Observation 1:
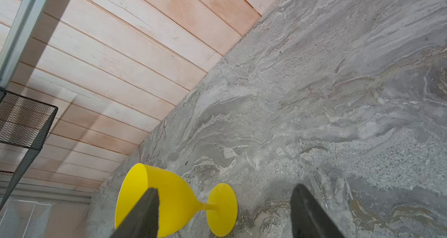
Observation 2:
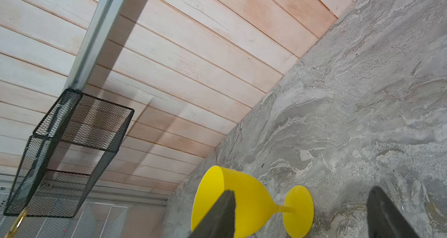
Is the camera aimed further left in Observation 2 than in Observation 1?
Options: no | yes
yes
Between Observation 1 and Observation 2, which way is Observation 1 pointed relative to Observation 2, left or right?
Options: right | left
right
